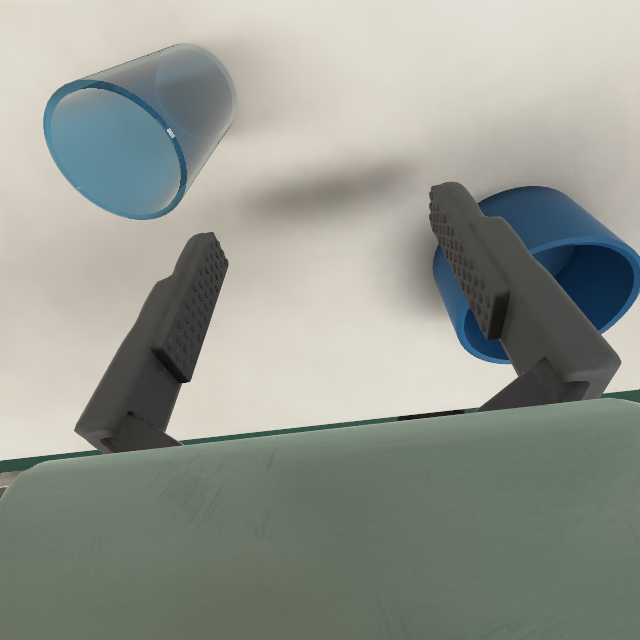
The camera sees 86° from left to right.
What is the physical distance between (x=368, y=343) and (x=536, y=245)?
125 millimetres

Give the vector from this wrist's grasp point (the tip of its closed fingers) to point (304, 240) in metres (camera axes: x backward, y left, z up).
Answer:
(-0.050, 0.009, 0.007)

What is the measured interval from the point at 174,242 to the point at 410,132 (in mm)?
127

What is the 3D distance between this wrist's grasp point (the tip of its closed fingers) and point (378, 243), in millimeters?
60

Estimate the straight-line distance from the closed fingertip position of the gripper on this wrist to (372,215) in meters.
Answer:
0.051

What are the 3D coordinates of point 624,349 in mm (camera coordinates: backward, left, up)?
(-242, -216, -21)

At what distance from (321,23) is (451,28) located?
0.046 m

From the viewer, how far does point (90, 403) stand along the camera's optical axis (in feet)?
0.254

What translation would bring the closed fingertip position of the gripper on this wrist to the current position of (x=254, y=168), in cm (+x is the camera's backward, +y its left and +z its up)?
(-2.4, 3.0, 3.3)

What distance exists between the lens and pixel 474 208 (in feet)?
0.336

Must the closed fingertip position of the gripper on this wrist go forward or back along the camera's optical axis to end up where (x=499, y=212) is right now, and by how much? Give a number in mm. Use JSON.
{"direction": "forward", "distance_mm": 23}

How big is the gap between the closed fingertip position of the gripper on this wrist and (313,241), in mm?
51

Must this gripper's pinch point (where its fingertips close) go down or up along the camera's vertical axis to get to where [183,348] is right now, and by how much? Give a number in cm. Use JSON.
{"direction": "down", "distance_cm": 4.3}

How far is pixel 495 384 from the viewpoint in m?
0.270

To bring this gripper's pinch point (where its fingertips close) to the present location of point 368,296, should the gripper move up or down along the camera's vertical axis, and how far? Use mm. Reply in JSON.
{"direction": "down", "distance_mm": 21}

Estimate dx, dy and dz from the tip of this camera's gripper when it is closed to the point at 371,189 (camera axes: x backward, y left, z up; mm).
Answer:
(-31, -24, 27)

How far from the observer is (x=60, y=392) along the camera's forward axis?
0.276m

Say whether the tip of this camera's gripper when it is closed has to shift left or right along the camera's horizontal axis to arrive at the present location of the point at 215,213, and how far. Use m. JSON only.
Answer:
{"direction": "left", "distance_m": 0.053}

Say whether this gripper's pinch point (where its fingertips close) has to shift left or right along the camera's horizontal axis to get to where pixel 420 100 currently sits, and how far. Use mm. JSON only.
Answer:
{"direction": "right", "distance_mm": 40}

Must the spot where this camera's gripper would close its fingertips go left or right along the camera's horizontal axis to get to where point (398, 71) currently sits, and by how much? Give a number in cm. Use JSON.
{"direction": "right", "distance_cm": 2.9}
